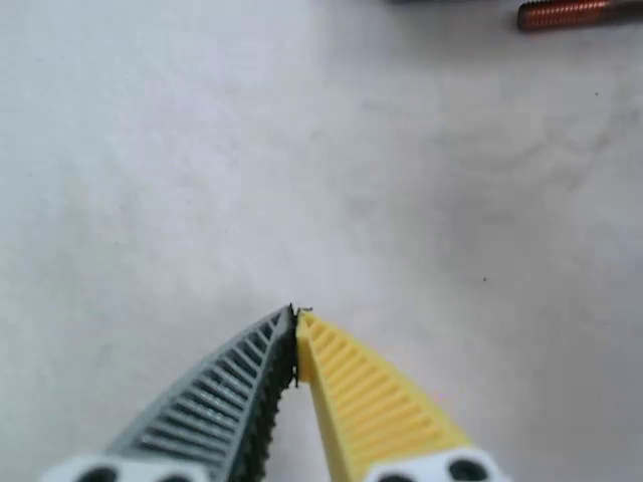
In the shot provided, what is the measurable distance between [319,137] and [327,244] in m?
0.053

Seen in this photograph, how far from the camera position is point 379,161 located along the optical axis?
0.205 metres

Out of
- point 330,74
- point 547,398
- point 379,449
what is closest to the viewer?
point 379,449

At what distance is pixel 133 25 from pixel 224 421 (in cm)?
26.3

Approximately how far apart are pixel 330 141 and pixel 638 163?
12.4cm

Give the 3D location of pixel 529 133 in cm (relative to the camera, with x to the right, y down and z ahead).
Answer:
(8.5, -4.4, 18.5)

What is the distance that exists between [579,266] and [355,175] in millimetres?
95

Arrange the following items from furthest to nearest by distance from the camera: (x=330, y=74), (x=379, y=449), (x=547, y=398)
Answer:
(x=330, y=74)
(x=547, y=398)
(x=379, y=449)

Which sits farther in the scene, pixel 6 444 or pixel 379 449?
pixel 6 444

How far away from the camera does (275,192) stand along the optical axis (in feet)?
0.688

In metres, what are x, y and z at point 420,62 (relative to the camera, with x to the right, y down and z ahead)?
(0.046, -0.083, 0.212)

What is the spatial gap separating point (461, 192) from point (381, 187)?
0.034 m

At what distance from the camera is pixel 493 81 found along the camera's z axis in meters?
0.201

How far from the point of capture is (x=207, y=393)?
9.8 centimetres

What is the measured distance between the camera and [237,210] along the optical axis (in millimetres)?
212

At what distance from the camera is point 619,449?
150 mm

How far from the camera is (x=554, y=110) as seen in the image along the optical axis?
0.189 metres

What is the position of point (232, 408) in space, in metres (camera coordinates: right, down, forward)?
(-0.018, 0.034, 0.093)

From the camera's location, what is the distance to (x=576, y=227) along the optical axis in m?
0.170

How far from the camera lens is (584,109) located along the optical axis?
0.613 ft

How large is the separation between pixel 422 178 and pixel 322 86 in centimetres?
7.1

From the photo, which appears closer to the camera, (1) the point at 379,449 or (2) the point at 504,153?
(1) the point at 379,449
